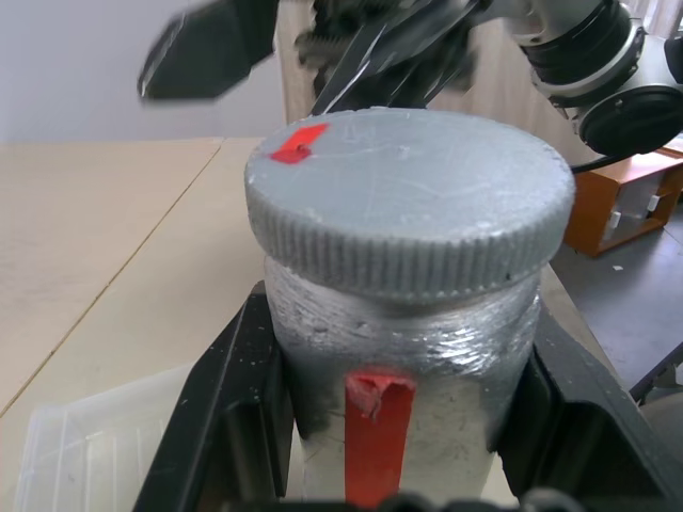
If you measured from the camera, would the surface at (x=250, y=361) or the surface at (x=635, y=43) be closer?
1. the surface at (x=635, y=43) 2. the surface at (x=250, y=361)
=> 2
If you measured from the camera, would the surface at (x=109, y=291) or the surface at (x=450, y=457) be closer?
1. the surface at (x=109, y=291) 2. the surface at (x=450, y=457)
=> 2
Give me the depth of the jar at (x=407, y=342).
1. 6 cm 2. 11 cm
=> 1
